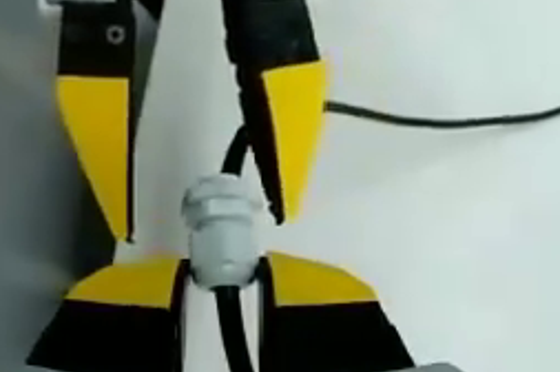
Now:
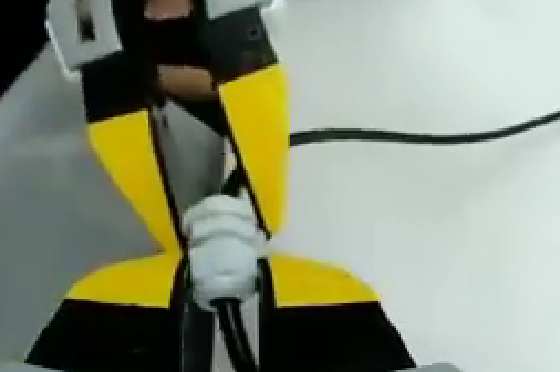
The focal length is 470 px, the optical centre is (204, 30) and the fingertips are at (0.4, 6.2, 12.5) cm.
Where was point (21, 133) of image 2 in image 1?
out of view
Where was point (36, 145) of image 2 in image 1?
out of view
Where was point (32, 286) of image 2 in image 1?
out of view
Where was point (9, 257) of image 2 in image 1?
out of view
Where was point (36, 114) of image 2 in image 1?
out of view
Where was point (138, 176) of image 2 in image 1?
[99, 132]
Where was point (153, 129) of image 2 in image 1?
[131, 97]
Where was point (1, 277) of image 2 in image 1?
out of view
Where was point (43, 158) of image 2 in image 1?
out of view
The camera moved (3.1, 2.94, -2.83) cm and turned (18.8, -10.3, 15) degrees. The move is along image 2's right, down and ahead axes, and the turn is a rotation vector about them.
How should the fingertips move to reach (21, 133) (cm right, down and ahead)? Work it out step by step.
In image 1: out of view, so can't triangulate
Depth by eye ≈ 31.0 cm
Right of the camera ≈ -13.0 cm
Down from the camera ≈ 7.4 cm
From the fingertips = (right, down, depth) − fingertips = (-13.0, 7.4, 31.0) − (0.4, 6.2, 12.5) = (-13.4, 1.2, 18.5) cm
Between the fingers? no
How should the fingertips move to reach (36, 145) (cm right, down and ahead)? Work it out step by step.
In image 1: out of view, so can't triangulate
Depth by eye ≈ 31.2 cm
Right of the camera ≈ -11.9 cm
Down from the camera ≈ 8.2 cm
From the fingertips = (right, down, depth) − fingertips = (-11.9, 8.2, 31.2) − (0.4, 6.2, 12.5) = (-12.3, 2.0, 18.7) cm
Between the fingers? no
